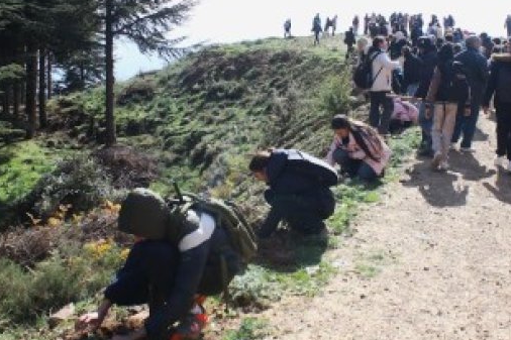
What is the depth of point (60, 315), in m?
6.48
